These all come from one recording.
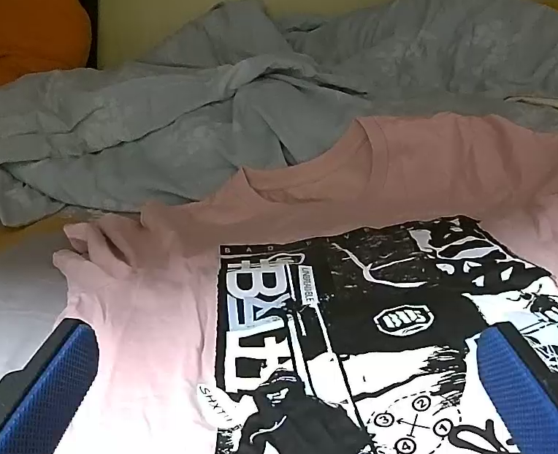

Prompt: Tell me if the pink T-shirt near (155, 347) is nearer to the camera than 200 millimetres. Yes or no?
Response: no

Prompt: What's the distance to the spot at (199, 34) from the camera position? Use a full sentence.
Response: The z-distance from the camera to the spot at (199, 34) is 867 millimetres.

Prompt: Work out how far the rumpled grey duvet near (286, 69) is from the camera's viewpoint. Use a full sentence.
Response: The distance between the lens and the rumpled grey duvet near (286, 69) is 629 millimetres.

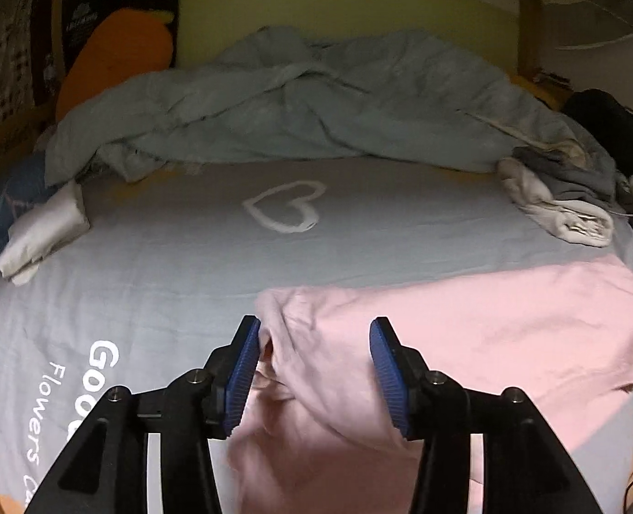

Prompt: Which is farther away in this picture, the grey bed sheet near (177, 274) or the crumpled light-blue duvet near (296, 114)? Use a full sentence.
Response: Of the grey bed sheet near (177, 274) and the crumpled light-blue duvet near (296, 114), the one sitting further away is the crumpled light-blue duvet.

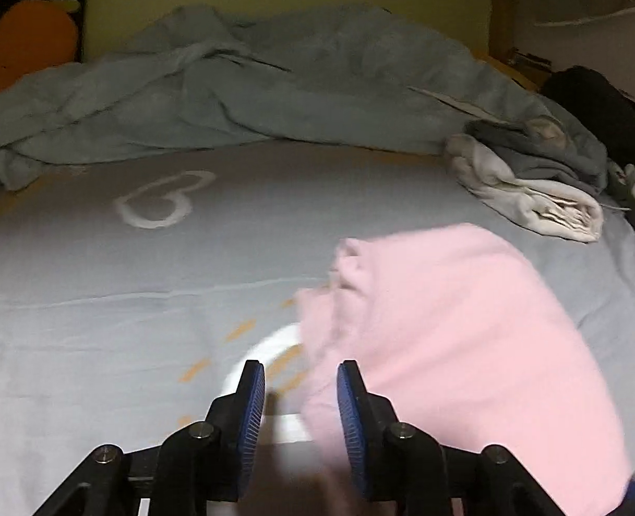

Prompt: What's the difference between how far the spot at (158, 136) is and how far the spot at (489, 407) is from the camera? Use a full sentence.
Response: The range offset of the spot at (158, 136) beyond the spot at (489, 407) is 331 millimetres.

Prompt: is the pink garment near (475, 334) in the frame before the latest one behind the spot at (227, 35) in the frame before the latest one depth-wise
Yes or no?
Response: no

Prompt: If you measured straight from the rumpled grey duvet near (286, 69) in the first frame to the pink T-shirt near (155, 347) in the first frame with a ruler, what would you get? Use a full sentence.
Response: The distance of the rumpled grey duvet near (286, 69) in the first frame from the pink T-shirt near (155, 347) in the first frame is about 482 millimetres.

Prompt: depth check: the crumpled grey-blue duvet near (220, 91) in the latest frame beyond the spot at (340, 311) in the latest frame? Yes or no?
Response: yes

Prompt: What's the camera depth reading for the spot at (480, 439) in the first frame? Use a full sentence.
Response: The camera is separated from the spot at (480, 439) in the first frame by 168 millimetres.

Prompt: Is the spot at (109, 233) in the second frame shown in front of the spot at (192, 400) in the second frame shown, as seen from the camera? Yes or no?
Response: no

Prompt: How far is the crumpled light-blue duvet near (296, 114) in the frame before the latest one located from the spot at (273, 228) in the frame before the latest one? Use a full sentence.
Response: A string stretched from the crumpled light-blue duvet near (296, 114) in the frame before the latest one to the spot at (273, 228) in the frame before the latest one would measure 285 millimetres.

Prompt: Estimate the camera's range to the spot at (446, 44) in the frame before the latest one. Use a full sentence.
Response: The spot at (446, 44) in the frame before the latest one has a depth from the camera of 620 millimetres.

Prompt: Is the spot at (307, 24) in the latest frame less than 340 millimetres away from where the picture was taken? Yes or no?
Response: no

